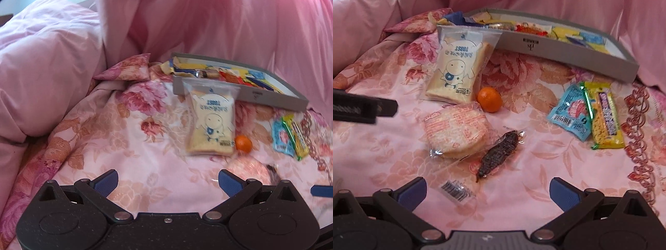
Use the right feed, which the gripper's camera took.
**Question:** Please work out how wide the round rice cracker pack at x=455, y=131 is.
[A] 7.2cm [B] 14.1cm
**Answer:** A

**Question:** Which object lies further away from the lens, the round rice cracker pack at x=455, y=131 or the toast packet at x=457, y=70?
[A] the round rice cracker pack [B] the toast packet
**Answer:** B

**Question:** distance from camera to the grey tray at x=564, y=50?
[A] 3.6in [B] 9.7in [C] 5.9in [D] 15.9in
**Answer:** B

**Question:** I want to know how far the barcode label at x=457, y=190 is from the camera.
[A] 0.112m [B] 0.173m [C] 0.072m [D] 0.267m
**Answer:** B

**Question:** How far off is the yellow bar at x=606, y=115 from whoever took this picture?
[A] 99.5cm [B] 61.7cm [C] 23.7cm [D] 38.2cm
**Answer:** C

